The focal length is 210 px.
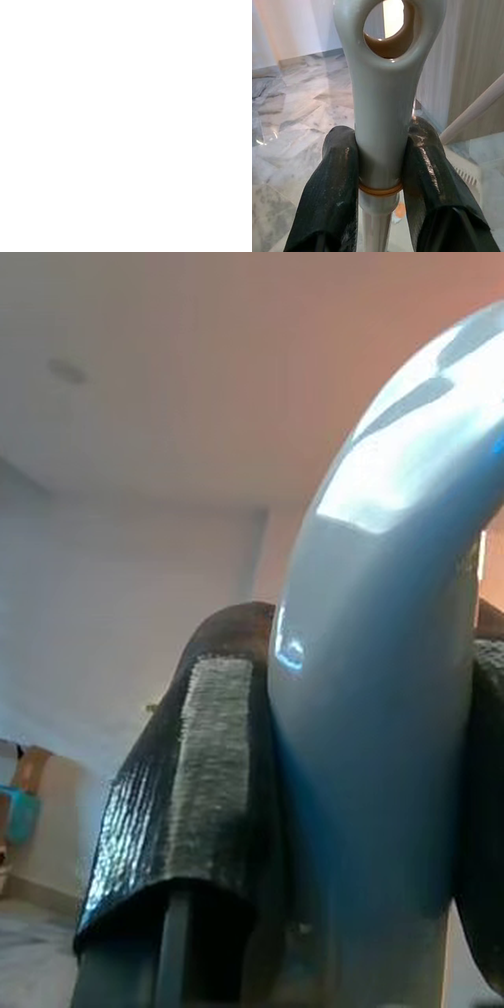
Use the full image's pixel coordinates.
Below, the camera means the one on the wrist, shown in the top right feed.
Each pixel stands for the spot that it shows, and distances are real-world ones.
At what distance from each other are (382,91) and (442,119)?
1082 millimetres

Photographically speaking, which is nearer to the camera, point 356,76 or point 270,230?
point 356,76

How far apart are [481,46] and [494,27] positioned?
3.00 inches

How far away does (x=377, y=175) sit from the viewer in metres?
0.087

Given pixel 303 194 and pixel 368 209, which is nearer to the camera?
pixel 303 194

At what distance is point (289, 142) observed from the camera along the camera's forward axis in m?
1.281

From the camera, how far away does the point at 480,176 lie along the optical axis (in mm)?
969

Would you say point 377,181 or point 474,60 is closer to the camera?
point 377,181

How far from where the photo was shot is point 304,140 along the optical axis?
1281mm

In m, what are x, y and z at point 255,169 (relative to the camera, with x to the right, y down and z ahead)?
(-0.665, 0.238, 1.117)

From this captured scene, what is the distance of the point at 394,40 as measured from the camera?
0.073 metres

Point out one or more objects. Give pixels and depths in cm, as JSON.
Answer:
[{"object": "broom handle", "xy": [385, 105], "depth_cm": 6.7}]

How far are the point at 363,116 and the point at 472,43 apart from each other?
0.919 m

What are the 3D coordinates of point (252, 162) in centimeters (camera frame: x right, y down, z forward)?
(-71.0, 21.0, 116.6)

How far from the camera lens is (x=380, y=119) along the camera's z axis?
0.070 m

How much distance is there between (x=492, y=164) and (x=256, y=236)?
106.1cm

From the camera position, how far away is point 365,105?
6.9 cm

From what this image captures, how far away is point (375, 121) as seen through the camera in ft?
0.232
